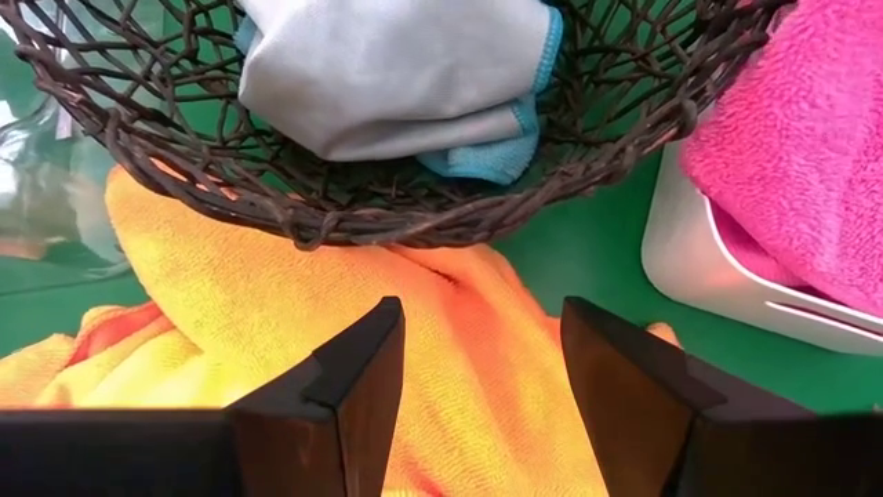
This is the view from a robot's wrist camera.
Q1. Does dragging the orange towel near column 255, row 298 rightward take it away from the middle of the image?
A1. no

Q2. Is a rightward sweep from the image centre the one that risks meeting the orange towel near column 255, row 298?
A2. no

